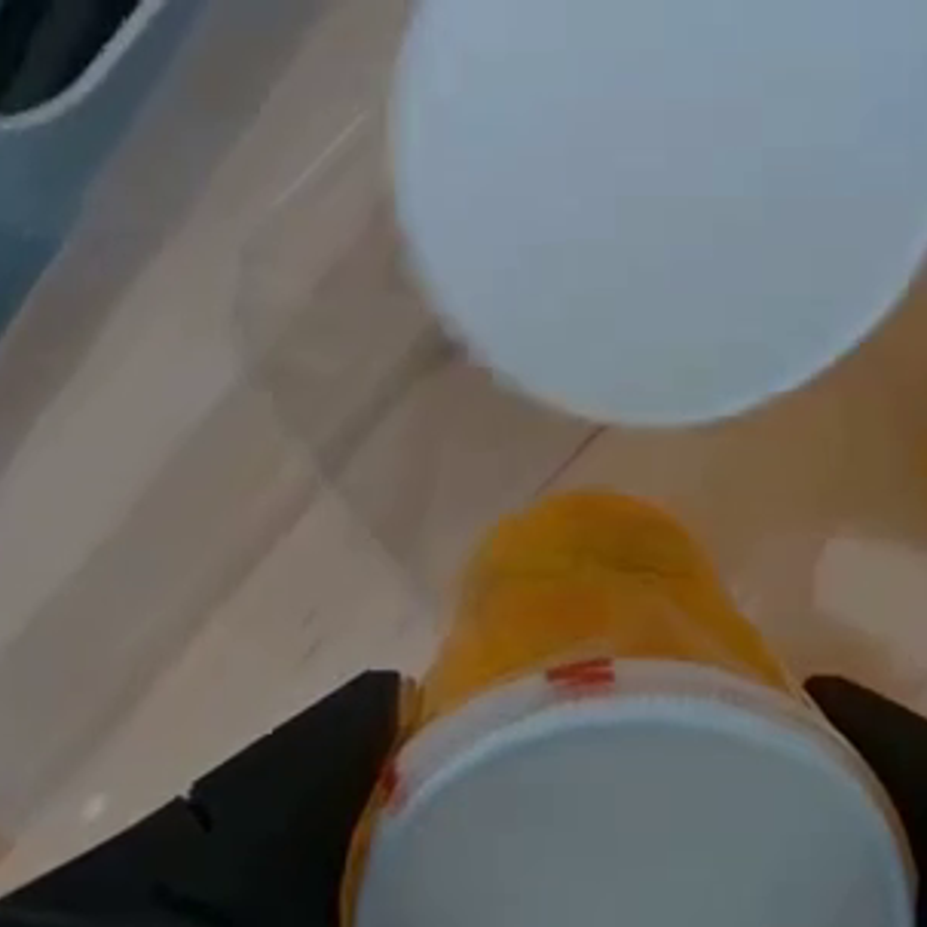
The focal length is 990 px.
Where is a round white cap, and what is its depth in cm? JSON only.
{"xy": [634, 907], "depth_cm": 7.0}
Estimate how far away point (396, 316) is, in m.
0.15
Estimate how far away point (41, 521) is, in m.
0.18
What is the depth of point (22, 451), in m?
0.18
